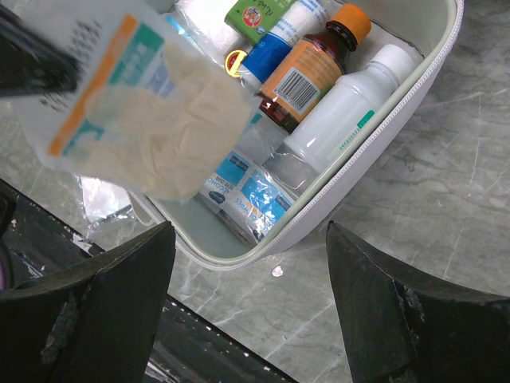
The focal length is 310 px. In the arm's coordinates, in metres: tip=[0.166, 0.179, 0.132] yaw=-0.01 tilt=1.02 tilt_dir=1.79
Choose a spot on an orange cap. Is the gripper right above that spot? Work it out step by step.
Orange cap: at (349, 16)
Going straight down, the gripper lands at: (278, 227)
Gap right in the image ≈ 0.042 m
Gap up in the image ≈ 0.150 m
Image right, in the arm's axes = (cos(yaw), sin(yaw)) = (cos(-0.01), sin(-0.01)) = (1.000, -0.010)
Image up, in the arm's axes = (-sin(yaw), cos(yaw)) = (0.010, 1.000)
Move = gap right · image right + gap up · image up = 0.042 · (1.000, -0.010) + 0.150 · (0.010, 1.000) = (0.044, 0.150) m
New position = tip + move = (0.166, 0.179) + (0.044, 0.150) = (0.210, 0.329) m
Distance to move = √(0.044² + 0.150²) = 0.156 m
Lined up (within 0.02 m)? 0.156 ≥ 0.02, so no
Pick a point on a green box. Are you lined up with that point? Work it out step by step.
Green box: at (252, 17)
Going straight down, the gripper lands at: (278, 227)
Gap right in the image ≈ -0.035 m
Gap up in the image ≈ 0.169 m
Image right, in the arm's axes = (cos(yaw), sin(yaw)) = (cos(-0.01), sin(-0.01)) = (1.000, -0.010)
Image up, in the arm's axes = (-sin(yaw), cos(yaw)) = (0.010, 1.000)
Move = gap right · image right + gap up · image up = -0.035 · (1.000, -0.010) + 0.169 · (0.010, 1.000) = (-0.033, 0.169) m
New position = tip + move = (0.166, 0.179) + (-0.033, 0.169) = (0.133, 0.348) m
Distance to move = √((-0.033)² + 0.169²) = 0.172 m
Lined up (within 0.02 m)? 0.172 ≥ 0.02, so no
